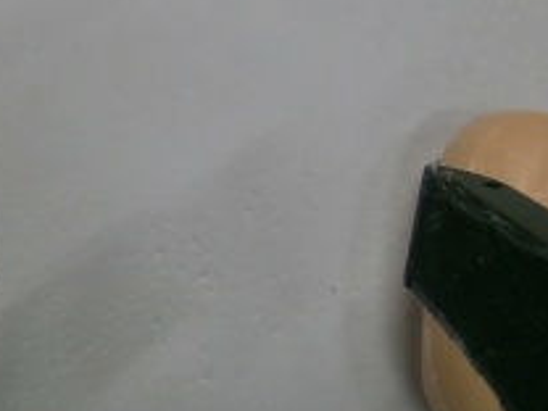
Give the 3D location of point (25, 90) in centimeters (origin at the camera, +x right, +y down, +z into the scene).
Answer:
(-6.8, -3.1, 14.6)

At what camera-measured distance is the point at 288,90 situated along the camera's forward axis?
0.172 m

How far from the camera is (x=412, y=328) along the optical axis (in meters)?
0.154

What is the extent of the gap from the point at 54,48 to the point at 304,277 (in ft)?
0.308

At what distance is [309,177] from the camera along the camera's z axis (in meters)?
0.163

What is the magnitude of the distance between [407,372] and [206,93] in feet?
0.297

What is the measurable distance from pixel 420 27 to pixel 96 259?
129mm

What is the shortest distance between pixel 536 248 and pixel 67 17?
0.135 metres

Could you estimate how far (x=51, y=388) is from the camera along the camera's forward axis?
0.121 m

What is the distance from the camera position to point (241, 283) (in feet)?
0.475

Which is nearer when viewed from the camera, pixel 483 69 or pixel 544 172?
pixel 544 172

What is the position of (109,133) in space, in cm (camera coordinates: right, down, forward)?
(-4.4, -2.0, 14.9)

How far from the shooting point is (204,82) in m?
0.164

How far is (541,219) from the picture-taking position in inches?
3.61

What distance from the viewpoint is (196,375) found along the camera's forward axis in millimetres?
133

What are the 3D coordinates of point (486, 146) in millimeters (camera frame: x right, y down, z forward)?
(53, -15, 161)

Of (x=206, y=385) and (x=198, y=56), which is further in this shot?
(x=198, y=56)

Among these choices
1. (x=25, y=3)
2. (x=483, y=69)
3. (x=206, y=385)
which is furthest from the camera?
(x=483, y=69)

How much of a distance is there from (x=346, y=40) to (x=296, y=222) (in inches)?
2.57

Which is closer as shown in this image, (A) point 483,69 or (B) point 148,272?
(B) point 148,272

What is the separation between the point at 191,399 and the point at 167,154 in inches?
2.49

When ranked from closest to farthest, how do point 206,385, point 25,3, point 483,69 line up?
1. point 206,385
2. point 25,3
3. point 483,69

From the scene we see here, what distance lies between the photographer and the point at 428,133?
18.1 cm
